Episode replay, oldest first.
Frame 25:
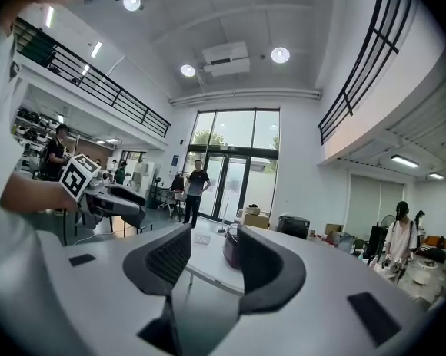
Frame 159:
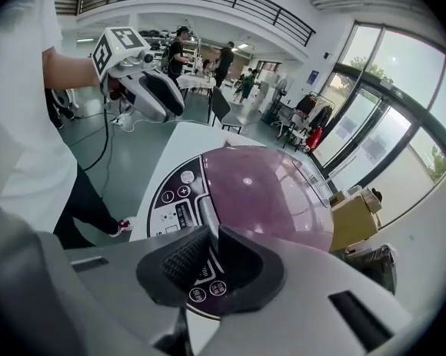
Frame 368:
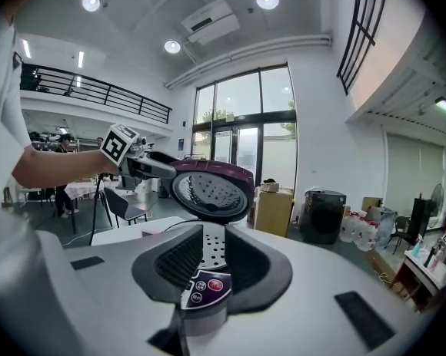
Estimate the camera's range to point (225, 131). 358 cm
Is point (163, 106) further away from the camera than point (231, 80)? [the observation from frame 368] yes
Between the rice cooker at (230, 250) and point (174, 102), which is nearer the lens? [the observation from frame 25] the rice cooker at (230, 250)
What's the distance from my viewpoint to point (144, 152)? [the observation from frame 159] 136 cm
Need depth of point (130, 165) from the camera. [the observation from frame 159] 120 cm
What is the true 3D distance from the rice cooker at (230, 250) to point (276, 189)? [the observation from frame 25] 310 cm
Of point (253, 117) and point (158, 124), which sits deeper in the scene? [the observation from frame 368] point (158, 124)
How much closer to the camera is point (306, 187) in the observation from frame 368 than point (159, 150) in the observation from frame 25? 245 cm
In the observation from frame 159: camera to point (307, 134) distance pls 255 cm
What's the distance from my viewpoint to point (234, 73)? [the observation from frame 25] 382 cm
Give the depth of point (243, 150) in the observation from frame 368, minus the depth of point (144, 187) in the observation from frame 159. 222 cm
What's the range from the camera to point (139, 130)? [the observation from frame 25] 350 cm
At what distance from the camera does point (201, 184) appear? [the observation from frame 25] 320 cm
